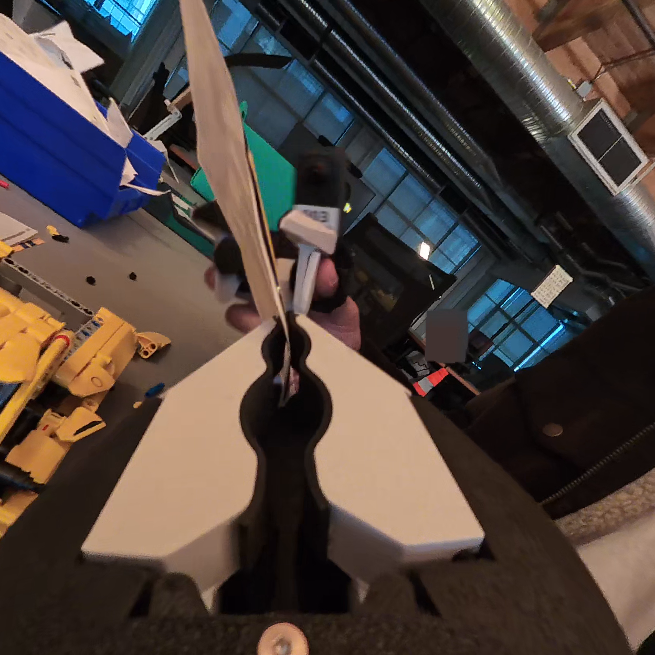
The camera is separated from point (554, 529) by 0.07 m.
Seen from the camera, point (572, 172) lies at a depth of 3.96 m.
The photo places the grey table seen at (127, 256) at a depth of 0.48 m.
